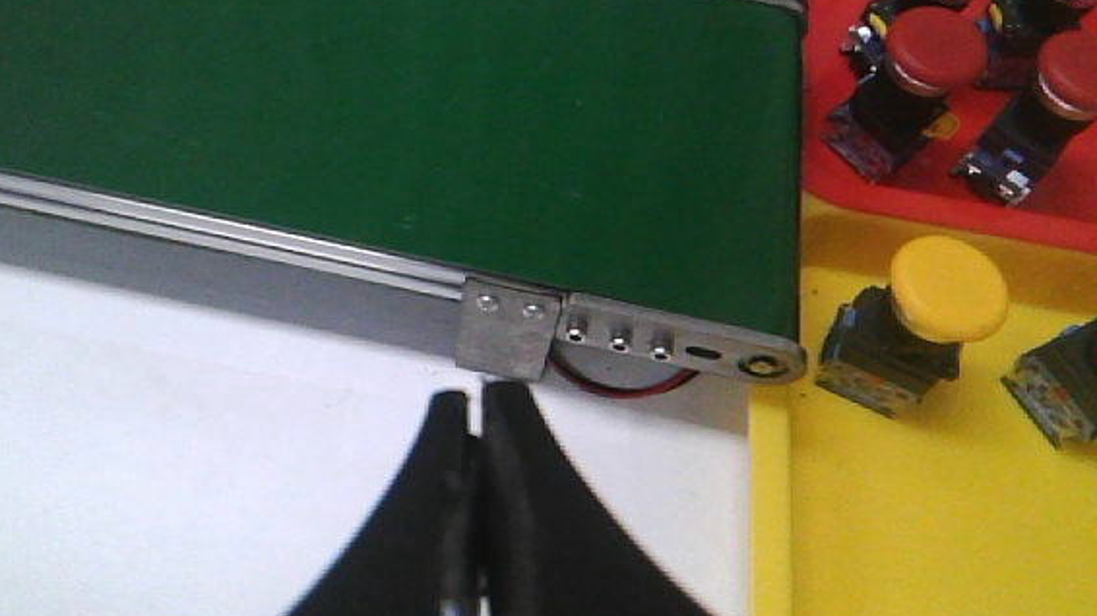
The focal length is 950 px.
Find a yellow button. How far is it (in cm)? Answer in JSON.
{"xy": [948, 289], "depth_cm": 31.1}
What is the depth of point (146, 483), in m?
0.336
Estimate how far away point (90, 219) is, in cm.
32.8
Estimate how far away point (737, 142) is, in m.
0.348
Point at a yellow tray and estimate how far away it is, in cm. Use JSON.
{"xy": [927, 537], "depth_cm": 34.3}
